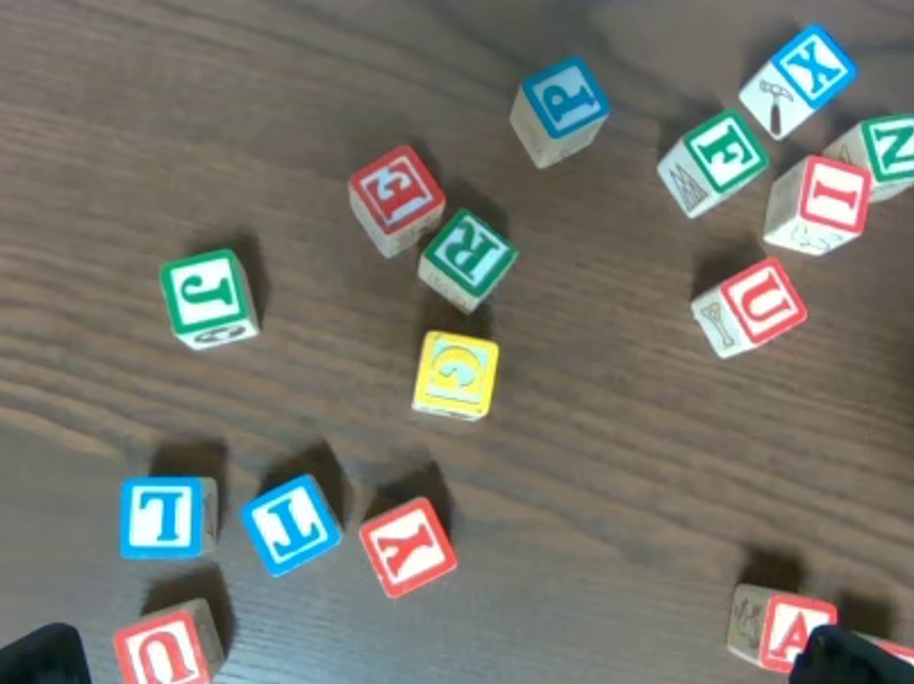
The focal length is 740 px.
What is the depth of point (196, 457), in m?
0.313
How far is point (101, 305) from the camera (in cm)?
31.6
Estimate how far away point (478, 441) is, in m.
0.323
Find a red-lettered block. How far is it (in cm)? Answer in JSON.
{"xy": [408, 544], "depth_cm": 28.6}
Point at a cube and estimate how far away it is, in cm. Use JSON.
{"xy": [715, 160], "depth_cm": 31.1}
